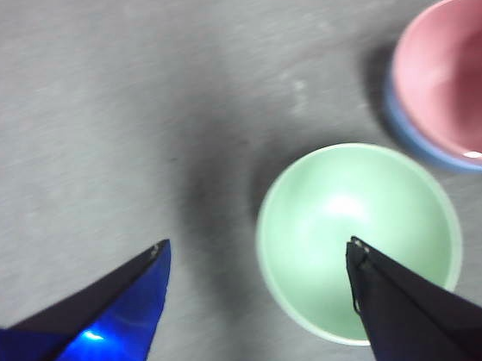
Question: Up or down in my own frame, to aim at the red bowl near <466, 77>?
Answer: Up.

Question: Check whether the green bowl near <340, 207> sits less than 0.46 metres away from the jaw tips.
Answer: Yes.

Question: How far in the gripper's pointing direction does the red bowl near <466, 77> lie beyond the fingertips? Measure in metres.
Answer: 0.286 metres.

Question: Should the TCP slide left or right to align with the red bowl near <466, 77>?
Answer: Right.

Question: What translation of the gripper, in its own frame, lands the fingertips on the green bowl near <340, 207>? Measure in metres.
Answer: 0.076 metres right; 0.089 metres down; 0.219 metres forward.

